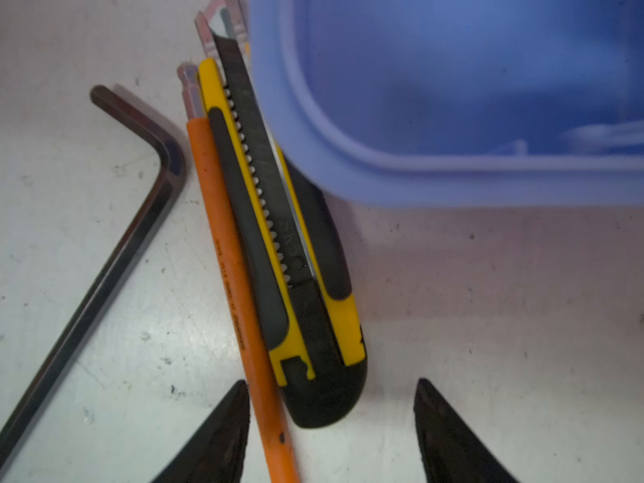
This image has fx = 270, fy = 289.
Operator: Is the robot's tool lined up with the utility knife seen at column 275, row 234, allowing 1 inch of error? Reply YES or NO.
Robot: NO
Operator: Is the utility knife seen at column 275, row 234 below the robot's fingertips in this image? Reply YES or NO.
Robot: NO
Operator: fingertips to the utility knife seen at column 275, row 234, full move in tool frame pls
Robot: left: 1.9 centimetres, up: 4.2 centimetres, forward: 3.4 centimetres
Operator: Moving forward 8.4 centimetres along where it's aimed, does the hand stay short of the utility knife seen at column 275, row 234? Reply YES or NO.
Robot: NO
